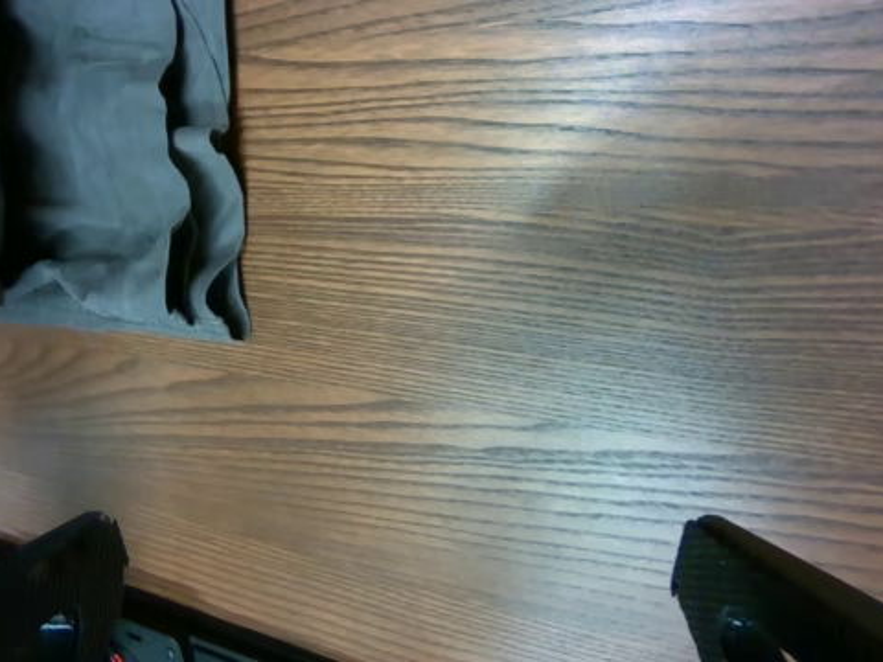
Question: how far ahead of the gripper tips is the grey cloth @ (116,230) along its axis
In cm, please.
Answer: 24.4

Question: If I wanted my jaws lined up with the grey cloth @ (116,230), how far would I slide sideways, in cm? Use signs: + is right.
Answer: -15.6

